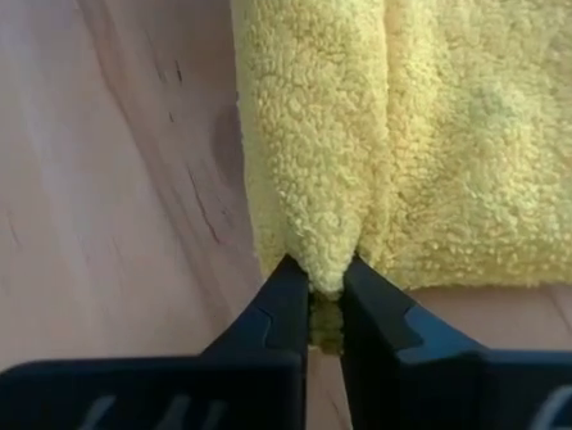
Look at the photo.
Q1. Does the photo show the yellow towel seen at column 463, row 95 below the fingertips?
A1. No.

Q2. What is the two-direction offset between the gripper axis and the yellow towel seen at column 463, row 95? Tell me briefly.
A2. Move 1.7 inches to the right and 1.6 inches up.

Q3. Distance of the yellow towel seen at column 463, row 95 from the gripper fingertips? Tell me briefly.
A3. 2.7 inches in a straight line.

